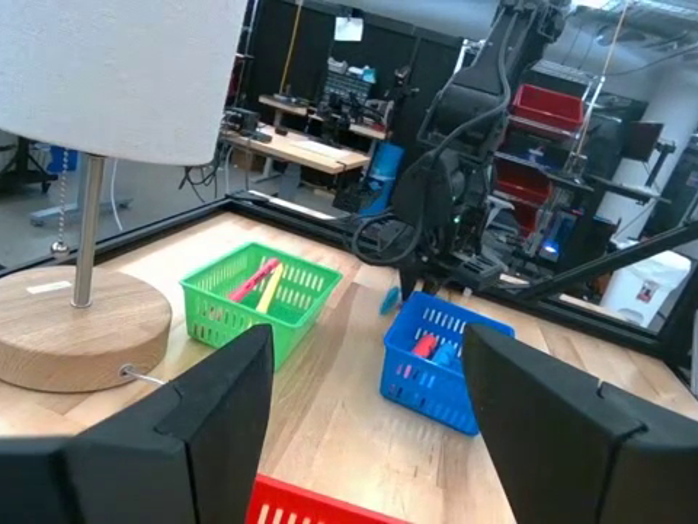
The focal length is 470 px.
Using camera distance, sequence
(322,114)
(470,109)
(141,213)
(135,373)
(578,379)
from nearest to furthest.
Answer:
(578,379)
(135,373)
(470,109)
(141,213)
(322,114)

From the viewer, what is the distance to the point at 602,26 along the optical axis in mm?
4276

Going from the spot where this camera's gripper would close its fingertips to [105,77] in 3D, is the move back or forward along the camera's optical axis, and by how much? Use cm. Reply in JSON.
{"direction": "forward", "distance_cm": 14.9}

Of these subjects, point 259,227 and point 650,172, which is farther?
point 650,172

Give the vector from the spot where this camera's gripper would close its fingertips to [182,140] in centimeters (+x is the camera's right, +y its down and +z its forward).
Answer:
(-11.0, -9.6, 18.1)

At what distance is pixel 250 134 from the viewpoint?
7.169 ft

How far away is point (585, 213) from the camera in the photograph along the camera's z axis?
3.661 m

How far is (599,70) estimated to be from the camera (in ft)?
14.014

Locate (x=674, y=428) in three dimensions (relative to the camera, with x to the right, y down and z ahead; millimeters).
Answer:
(42, 22, 62)

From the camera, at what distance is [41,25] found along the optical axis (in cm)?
24.4

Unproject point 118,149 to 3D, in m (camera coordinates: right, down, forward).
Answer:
(-0.135, -0.066, 0.269)

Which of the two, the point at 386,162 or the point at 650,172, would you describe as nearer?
the point at 650,172

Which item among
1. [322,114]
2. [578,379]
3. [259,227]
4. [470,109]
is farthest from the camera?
[322,114]

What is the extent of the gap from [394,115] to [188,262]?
15.780 ft

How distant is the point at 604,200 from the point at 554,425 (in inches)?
161.06

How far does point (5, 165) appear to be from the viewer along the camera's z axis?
2.827 meters

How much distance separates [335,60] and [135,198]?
2.998m

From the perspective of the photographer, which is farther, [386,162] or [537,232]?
[386,162]

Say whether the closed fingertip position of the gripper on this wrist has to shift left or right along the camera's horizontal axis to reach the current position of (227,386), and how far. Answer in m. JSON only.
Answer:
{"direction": "left", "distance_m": 0.024}

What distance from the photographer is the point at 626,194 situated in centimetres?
358.6

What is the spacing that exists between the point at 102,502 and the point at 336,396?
15.03 inches

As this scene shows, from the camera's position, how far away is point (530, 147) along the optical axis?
4.150 meters

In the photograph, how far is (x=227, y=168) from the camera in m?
2.540

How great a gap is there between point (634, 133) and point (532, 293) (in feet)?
11.743

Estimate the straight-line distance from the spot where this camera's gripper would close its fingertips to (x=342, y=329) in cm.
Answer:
42.2

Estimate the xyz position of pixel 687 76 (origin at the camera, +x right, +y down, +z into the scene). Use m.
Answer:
(2.783, -1.528, 3.977)

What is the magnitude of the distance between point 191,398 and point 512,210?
13.854ft
